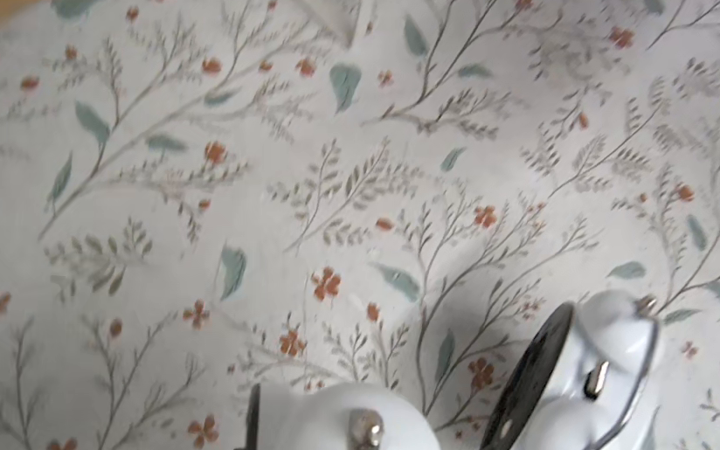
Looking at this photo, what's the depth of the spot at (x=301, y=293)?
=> About 12.0 in.
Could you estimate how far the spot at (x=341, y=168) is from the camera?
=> About 13.2 in.
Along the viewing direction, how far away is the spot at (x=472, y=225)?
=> About 13.2 in.
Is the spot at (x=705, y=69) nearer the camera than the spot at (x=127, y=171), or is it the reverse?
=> The spot at (x=127, y=171).
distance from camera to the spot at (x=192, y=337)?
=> About 11.3 in.
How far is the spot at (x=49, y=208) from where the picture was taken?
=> About 11.8 in.
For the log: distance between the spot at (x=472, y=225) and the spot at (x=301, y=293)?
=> About 4.1 in.
